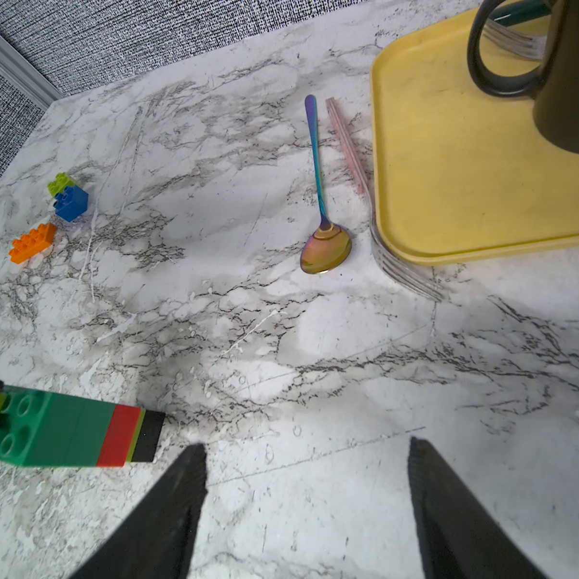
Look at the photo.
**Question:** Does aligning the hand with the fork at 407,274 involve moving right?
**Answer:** Yep.

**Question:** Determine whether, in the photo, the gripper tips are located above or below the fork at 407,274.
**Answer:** The gripper tips appear below the fork at 407,274 in the photo.

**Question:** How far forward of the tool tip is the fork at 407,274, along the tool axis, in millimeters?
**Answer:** 132mm.

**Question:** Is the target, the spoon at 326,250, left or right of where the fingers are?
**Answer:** The spoon at 326,250? right.

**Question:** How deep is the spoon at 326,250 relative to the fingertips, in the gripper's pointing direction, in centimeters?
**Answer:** Looks like 15.3cm.

